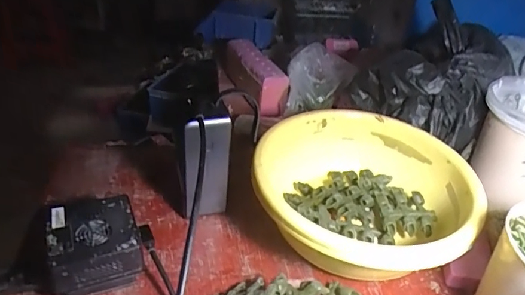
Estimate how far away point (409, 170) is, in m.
0.41
